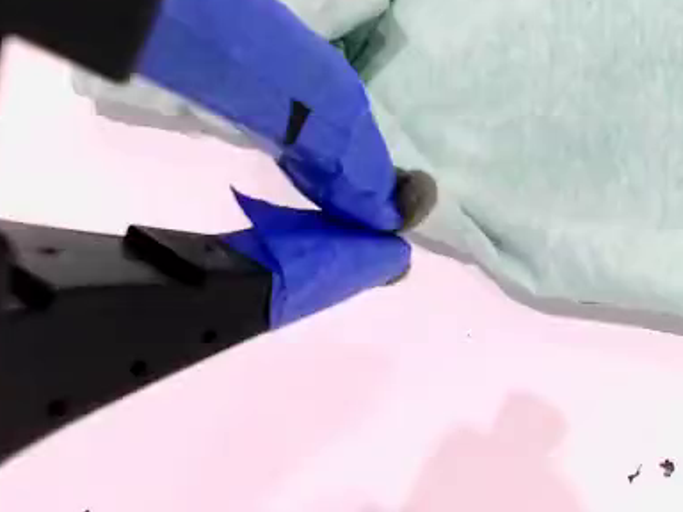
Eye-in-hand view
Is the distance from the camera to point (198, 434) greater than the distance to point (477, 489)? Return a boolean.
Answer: true
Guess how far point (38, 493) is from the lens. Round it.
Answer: ~0.24 m
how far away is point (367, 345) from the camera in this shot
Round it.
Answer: ~0.18 m
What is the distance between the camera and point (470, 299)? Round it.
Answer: ~0.16 m
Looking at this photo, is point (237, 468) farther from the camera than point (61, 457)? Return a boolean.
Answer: false
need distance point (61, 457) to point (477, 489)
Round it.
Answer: ~0.13 m
